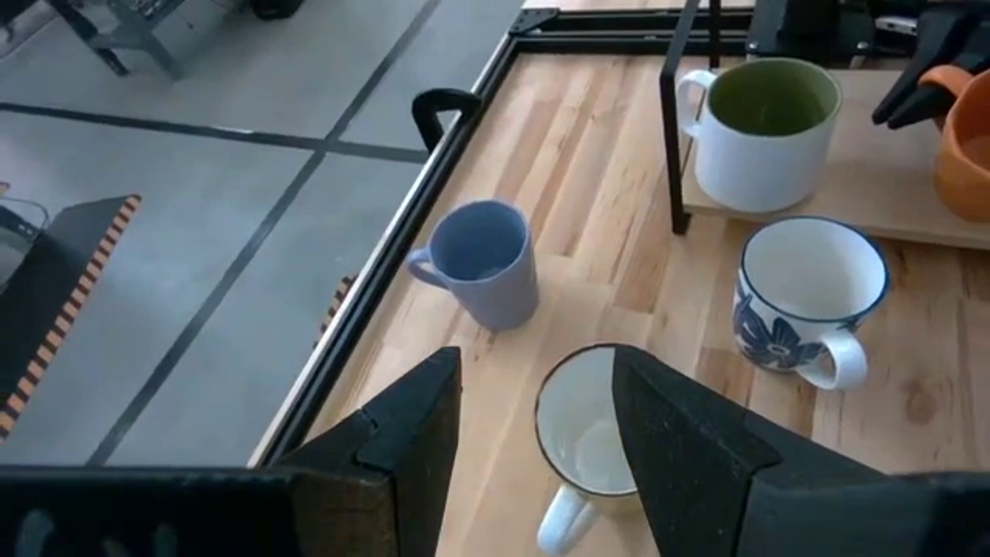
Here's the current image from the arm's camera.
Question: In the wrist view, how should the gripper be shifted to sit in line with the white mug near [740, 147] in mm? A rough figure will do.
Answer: Right 173 millimetres, up 23 millimetres.

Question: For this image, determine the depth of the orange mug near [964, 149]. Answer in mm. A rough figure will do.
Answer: 359 millimetres.

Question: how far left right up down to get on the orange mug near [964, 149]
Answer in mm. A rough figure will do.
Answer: Right 326 millimetres, up 24 millimetres.

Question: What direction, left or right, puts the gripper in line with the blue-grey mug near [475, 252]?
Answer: Left.

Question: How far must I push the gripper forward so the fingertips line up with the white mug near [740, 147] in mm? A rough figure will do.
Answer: 296 millimetres.

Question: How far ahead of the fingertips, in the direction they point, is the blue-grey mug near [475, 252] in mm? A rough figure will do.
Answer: 353 millimetres.

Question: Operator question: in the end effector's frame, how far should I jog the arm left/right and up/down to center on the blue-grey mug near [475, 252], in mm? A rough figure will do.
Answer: Left 33 millimetres, down 78 millimetres.

